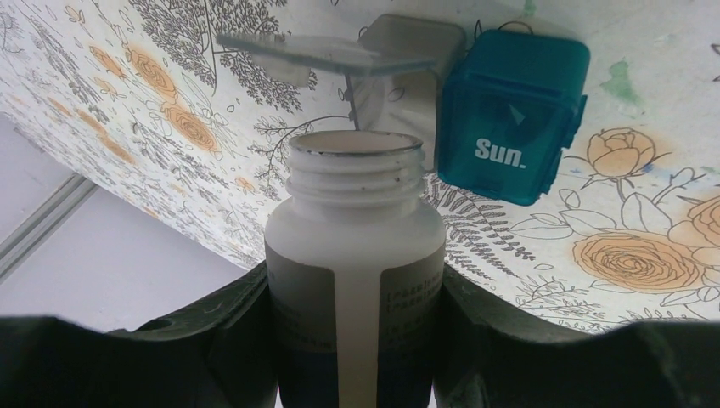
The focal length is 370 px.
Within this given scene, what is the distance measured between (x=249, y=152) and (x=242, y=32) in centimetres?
9.0

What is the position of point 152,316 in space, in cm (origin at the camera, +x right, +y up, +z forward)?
(-34.4, -17.8, 59.5)

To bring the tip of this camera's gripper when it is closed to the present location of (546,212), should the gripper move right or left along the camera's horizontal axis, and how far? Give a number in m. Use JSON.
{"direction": "right", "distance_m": 0.071}

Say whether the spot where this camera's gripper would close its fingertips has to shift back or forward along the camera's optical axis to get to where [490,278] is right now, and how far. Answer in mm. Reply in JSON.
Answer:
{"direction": "forward", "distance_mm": 51}

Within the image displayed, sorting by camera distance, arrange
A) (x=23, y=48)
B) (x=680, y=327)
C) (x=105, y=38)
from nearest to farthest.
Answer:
(x=680, y=327), (x=105, y=38), (x=23, y=48)

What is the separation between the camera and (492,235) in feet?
0.54

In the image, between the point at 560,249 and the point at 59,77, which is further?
the point at 59,77

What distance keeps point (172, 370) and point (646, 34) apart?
0.11 metres

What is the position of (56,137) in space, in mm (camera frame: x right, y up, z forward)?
(-370, 86, 438)

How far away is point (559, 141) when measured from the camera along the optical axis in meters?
0.08

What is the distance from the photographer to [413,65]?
10.4 cm

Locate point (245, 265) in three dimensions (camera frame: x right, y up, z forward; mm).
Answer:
(-168, -84, 530)

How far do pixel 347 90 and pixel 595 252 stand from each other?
0.371 ft

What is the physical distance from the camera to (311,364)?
9.2 centimetres

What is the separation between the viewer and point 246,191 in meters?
0.27

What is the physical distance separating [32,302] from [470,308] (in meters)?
0.75

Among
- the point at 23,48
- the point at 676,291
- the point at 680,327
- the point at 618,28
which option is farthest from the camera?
the point at 23,48

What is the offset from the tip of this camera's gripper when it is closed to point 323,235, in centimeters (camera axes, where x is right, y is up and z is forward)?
(-0.6, 1.3, -6.8)

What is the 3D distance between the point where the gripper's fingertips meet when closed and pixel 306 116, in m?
0.06

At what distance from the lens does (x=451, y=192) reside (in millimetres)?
153

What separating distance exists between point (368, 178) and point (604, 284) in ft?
0.43

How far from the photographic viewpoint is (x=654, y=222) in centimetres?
11.5

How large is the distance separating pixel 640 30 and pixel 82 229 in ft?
2.56

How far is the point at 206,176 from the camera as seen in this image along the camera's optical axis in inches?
11.29

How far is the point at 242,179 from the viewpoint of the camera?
0.840ft

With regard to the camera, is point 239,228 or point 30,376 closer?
point 30,376

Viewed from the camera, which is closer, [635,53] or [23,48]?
[635,53]
